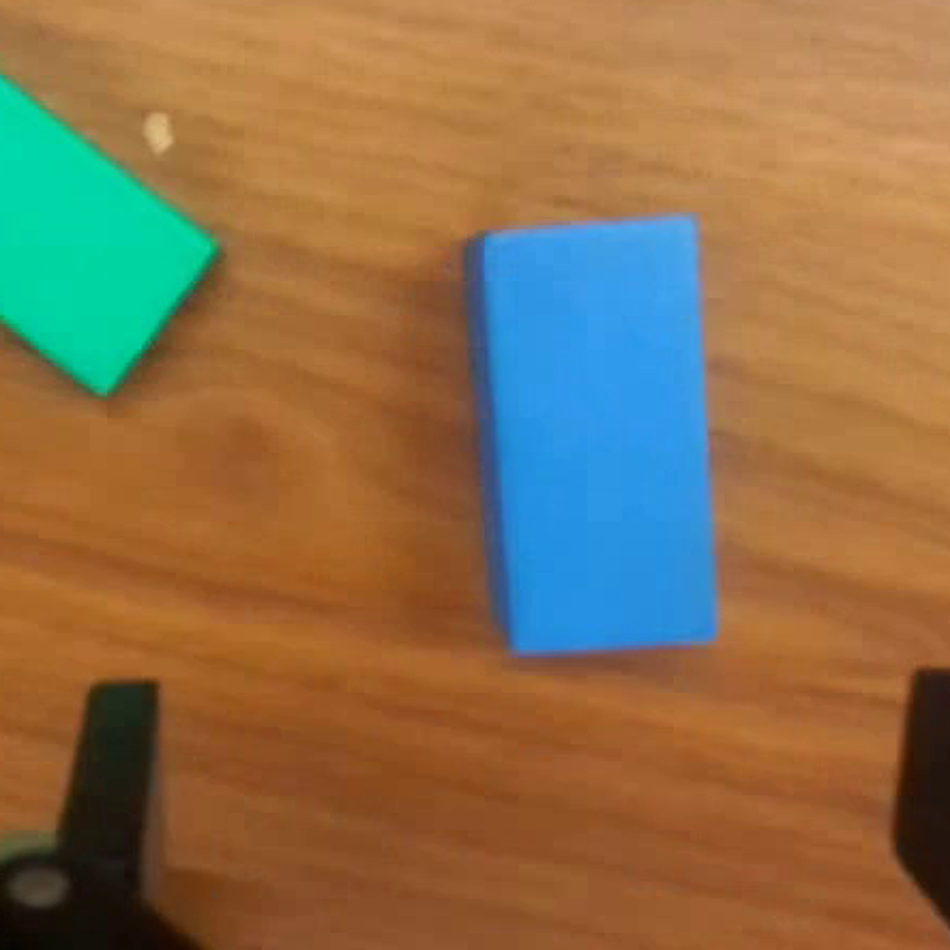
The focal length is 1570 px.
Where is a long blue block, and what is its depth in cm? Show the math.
Location: (599, 440)
Edge pixels: (580, 223), (607, 651)
Apparent size = √((607 - 580)² + (651 - 223)²) = 429 px
Actual size ≈ 6.0 cm
Distance = focal length × actual size / apparent size = 1570 × 6.0 / 429 = 22.0 cm
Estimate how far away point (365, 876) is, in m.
0.251
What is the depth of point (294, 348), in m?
0.238
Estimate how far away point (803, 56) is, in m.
0.229
